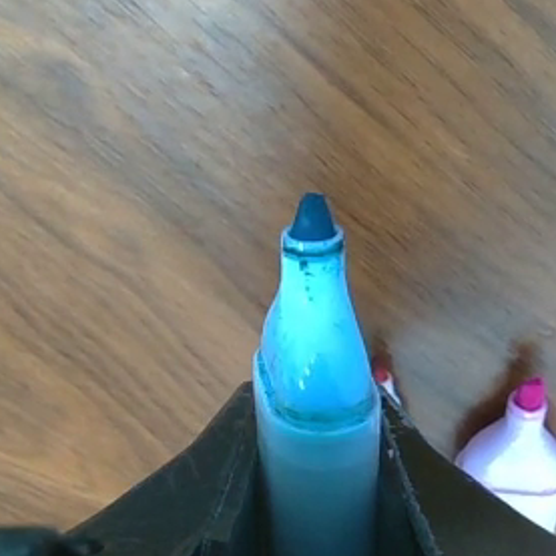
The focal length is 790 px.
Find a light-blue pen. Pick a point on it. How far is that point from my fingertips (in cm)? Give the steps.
Where the fingertips would meet: at (315, 396), depth ≈ 14.9 cm
Light-blue pen: at (314, 384), depth ≈ 10.0 cm
Ahead = object depth − fingertip depth = 10.0 − 14.9 = -4.9 cm
Right of the fingertips ≈ 0.0 cm
Down from the fingertips ≈ -0.7 cm
Total distance = √(ahead² + right² + down²) = √((-4.9)² + 0.0² + (-0.7)²) = 4.9 cm
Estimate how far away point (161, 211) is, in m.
0.147
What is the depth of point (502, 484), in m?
0.162
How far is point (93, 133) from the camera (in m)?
0.138
